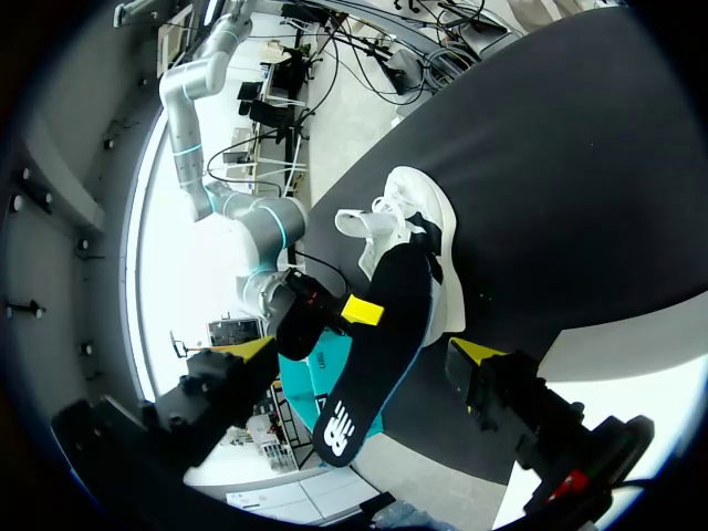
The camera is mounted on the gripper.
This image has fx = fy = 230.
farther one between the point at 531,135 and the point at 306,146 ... point at 306,146
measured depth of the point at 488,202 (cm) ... 27.5
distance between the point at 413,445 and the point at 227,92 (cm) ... 531.8
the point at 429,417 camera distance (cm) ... 36.1
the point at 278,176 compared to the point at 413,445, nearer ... point at 413,445
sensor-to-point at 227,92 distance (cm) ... 310.7
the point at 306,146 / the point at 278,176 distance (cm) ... 73.4
